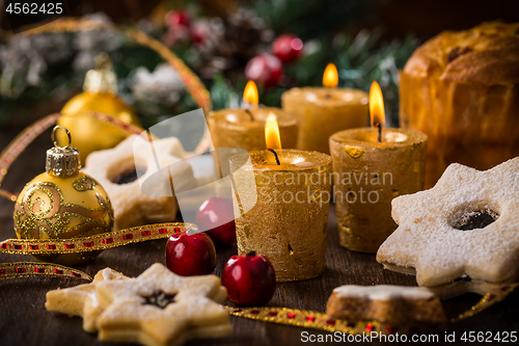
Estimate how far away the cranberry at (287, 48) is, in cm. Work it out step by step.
Opposite edges: (272, 48), (303, 48)
Real span ≈ 2.2 cm
Apparent span = 303 - 272 = 31 px
Focal length ≈ 910 px
Distance from the camera = focal length × real span / apparent span = 910 × 2.2 / 31 = 64.6 cm
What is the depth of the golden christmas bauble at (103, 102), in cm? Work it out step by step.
Opposite edges: (87, 70), (125, 137)
Real span ≈ 4.8 cm
Apparent span = √((125 - 87)² + (137 - 70)²) = 77 px
Distance from the camera = focal length × real span / apparent span = 910 × 4.8 / 77 = 56.7 cm
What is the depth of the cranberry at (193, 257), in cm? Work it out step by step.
Opposite edges: (165, 254), (216, 254)
Real span ≈ 2.3 cm
Apparent span = 216 - 165 = 51 px
Distance from the camera = focal length × real span / apparent span = 910 × 2.3 / 51 = 41.0 cm
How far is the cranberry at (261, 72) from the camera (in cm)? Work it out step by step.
Opposite edges: (244, 69), (282, 69)
Real span ≈ 2.5 cm
Apparent span = 282 - 244 = 38 px
Distance from the camera = focal length × real span / apparent span = 910 × 2.5 / 38 = 59.9 cm
